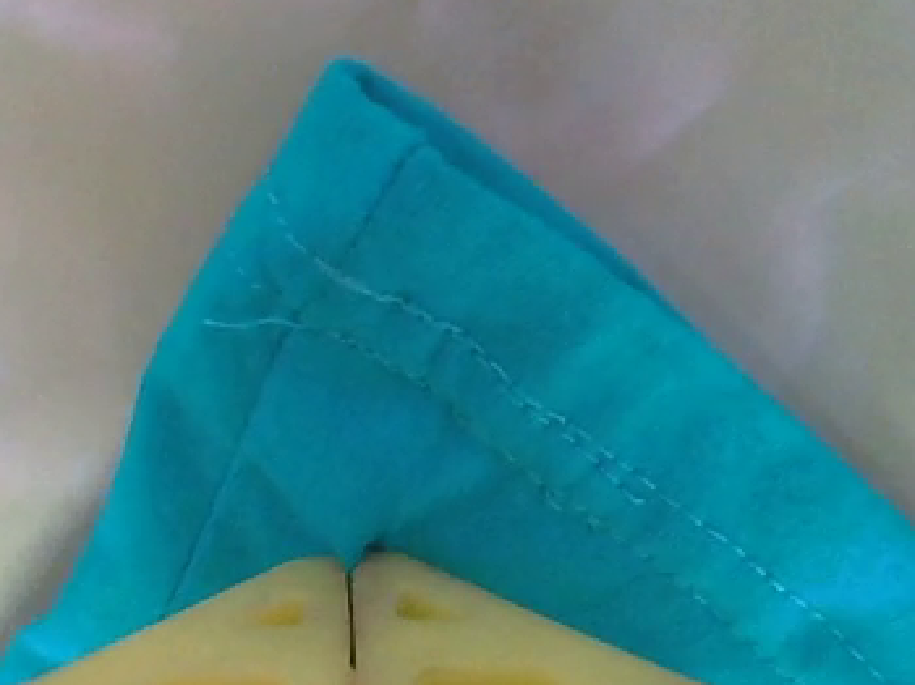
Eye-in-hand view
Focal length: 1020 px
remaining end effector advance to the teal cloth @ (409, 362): 1 cm
